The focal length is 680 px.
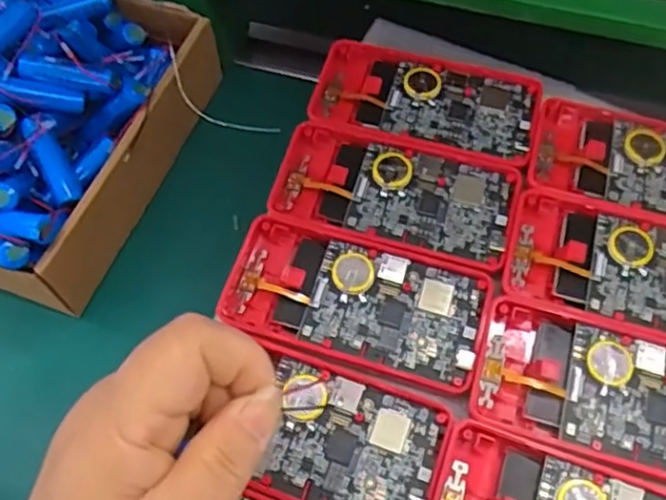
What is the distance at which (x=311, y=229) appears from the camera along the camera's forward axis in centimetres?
34.3

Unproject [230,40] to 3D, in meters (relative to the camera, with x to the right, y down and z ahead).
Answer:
(-0.069, -0.141, 0.455)

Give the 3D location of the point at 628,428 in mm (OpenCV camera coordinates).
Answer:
(127, 77, 291)

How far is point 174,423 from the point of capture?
20.0 cm

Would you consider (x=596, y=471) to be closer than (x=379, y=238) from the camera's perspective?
Yes

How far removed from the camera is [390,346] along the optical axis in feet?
1.03

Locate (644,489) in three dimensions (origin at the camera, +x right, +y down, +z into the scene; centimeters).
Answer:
(12.9, 9.9, 28.1)

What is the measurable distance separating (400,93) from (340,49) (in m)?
0.05

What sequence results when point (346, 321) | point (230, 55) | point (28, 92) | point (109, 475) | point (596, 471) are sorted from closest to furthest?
point (109, 475), point (596, 471), point (346, 321), point (28, 92), point (230, 55)

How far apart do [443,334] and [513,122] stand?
0.433ft

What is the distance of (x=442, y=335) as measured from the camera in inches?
12.46

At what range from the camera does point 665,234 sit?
333 millimetres

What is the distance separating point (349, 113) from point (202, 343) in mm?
218

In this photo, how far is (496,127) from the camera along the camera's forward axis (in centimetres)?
37.1

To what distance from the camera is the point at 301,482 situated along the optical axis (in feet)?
0.94

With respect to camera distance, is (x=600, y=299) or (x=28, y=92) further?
(x=28, y=92)

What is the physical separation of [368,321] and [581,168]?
0.14m

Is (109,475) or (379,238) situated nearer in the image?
(109,475)

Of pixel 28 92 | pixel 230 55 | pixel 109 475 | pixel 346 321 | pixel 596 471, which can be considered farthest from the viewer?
pixel 230 55

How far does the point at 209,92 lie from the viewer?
1.435 ft

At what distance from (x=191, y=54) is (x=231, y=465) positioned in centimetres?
27.3

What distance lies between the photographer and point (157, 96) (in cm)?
37.7

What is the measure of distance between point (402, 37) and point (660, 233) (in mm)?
193
